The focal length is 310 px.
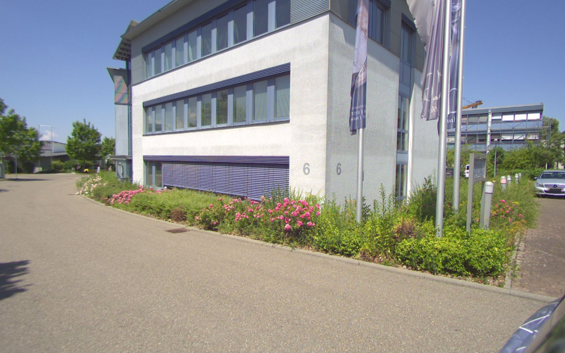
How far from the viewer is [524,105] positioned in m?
45.0

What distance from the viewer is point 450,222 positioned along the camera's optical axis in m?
6.02

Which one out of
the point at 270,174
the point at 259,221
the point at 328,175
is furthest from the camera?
the point at 270,174

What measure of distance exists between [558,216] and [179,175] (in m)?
15.6

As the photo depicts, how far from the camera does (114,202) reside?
12296mm

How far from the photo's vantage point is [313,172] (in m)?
10.4

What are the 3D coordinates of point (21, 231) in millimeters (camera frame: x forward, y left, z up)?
(7393, 6248, -1272)

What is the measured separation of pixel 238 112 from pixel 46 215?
25.5 feet

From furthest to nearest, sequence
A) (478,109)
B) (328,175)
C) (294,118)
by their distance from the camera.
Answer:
(478,109) → (294,118) → (328,175)

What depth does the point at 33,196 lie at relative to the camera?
53.5 feet

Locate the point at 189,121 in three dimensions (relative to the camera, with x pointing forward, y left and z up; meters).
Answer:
(17.64, 5.32, 3.00)

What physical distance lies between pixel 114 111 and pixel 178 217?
2208cm

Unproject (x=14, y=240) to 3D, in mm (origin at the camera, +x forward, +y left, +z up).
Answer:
(6482, 5638, -1288)

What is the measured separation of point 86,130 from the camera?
57298mm

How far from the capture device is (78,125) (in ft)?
182

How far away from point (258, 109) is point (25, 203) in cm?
1081

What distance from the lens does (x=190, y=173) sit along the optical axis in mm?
15755

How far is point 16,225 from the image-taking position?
8215 millimetres

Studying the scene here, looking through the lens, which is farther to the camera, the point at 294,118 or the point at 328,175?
the point at 294,118

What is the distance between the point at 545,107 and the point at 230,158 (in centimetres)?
5114

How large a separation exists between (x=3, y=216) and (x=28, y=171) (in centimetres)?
5324

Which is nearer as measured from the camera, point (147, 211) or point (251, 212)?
point (251, 212)

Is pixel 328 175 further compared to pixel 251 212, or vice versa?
pixel 328 175
